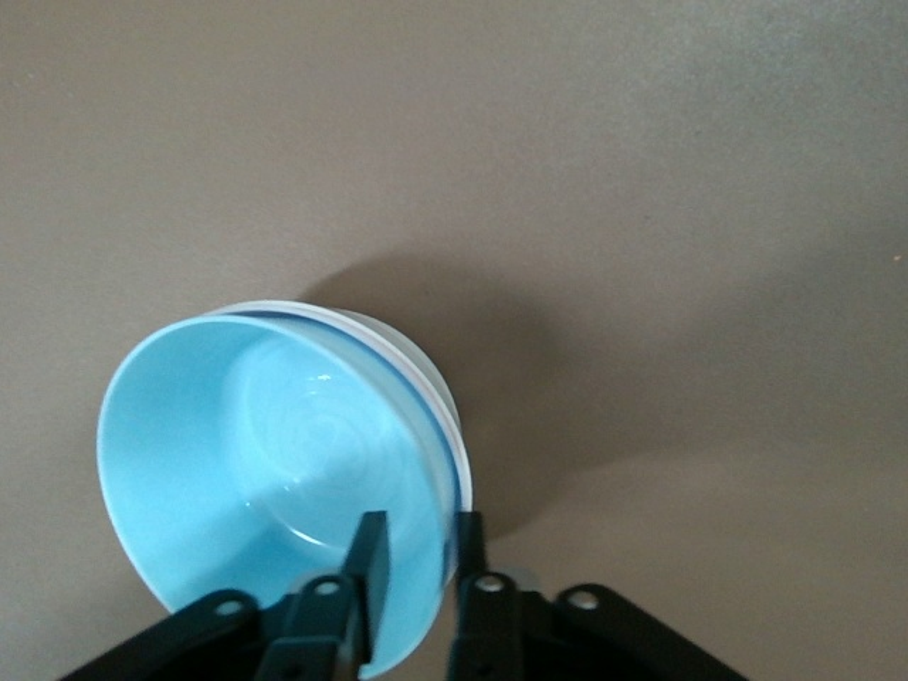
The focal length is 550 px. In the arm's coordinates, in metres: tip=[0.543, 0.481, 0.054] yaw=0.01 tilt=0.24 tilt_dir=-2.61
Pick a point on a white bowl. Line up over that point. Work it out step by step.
White bowl: at (412, 372)
Going straight down, the gripper lands at: (457, 462)
Gap right in the picture: about -0.006 m
Gap up in the picture: about 0.048 m
Picture right, in the arm's axes = (cos(yaw), sin(yaw)) = (cos(0.01), sin(0.01)) = (1.000, 0.010)
Picture up, in the arm's axes = (-sin(yaw), cos(yaw)) = (-0.010, 1.000)
Move = gap right * picture right + gap up * picture up = -0.006 * (1.000, 0.010) + 0.048 * (-0.010, 1.000) = (-0.006, 0.048) m
Target = tip + move = (0.543, 0.481) + (-0.006, 0.048) = (0.537, 0.529) m
Distance to move = sqrt((-0.006)^2 + 0.048^2) = 0.048 m
Lined up before the move (within 0.02 m)? 0.048 >= 0.02, so no
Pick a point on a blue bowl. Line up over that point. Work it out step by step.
Blue bowl: at (270, 475)
Going straight down, the gripper lands at: (457, 462)
Gap right in the picture: about -0.069 m
Gap up in the picture: about -0.002 m
Picture right, in the arm's axes = (cos(yaw), sin(yaw)) = (cos(0.01), sin(0.01)) = (1.000, 0.010)
Picture up, in the arm's axes = (-sin(yaw), cos(yaw)) = (-0.010, 1.000)
Move = gap right * picture right + gap up * picture up = -0.069 * (1.000, 0.010) + (-0.002) * (-0.010, 1.000) = (-0.069, -0.003) m
Target = tip + move = (0.543, 0.481) + (-0.069, -0.003) = (0.474, 0.478) m
Distance to move = sqrt((-0.069)^2 + (-0.003)^2) = 0.069 m
Lined up before the move (within 0.02 m)? 0.069 >= 0.02, so no
